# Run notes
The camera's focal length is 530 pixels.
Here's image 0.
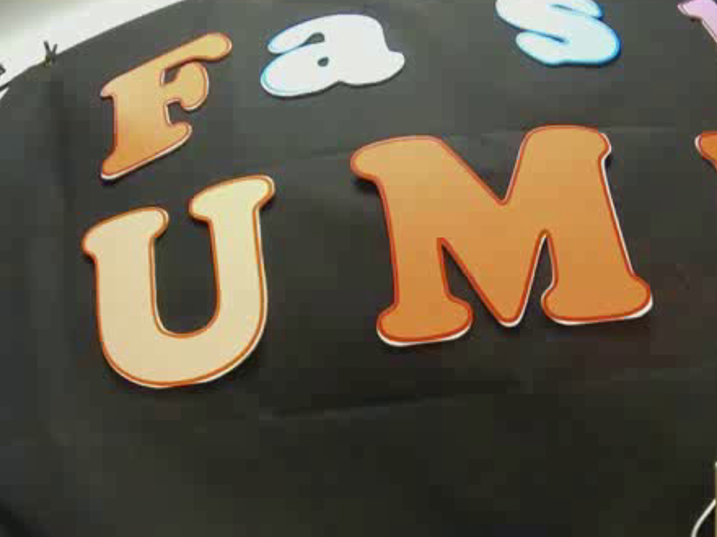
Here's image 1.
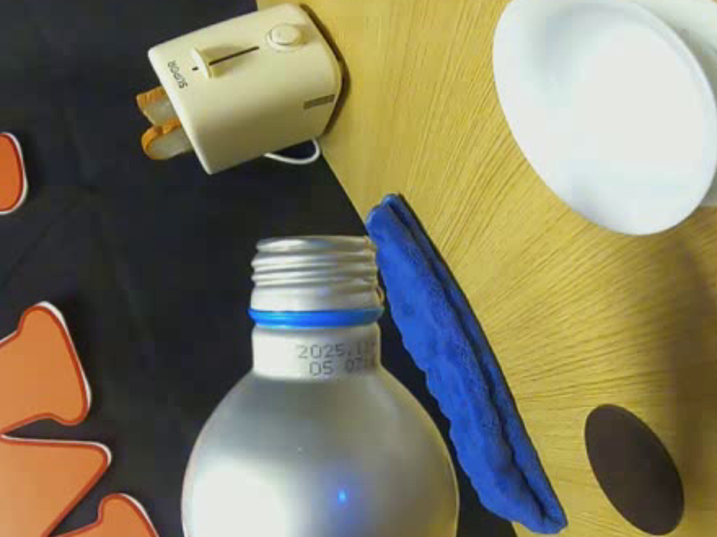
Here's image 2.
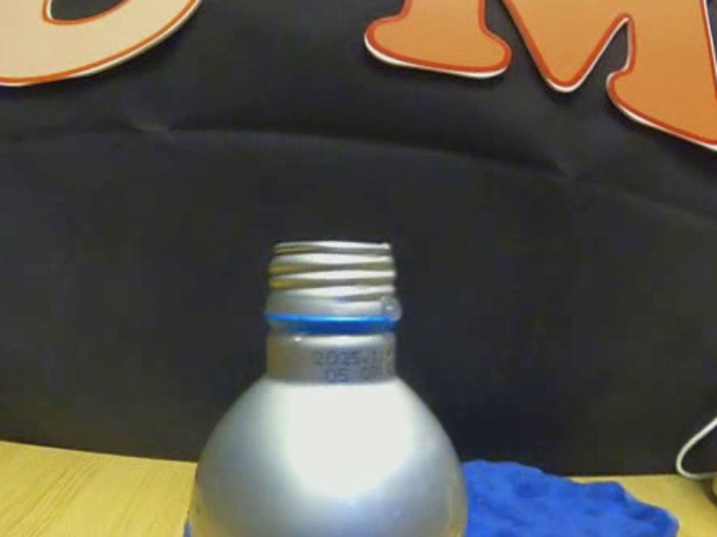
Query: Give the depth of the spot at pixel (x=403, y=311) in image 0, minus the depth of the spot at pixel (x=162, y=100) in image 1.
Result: 12.3 centimetres
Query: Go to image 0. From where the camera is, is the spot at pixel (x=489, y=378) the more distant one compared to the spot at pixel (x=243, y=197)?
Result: no
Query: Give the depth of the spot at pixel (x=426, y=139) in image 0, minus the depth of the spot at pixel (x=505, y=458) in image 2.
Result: 28.6 centimetres
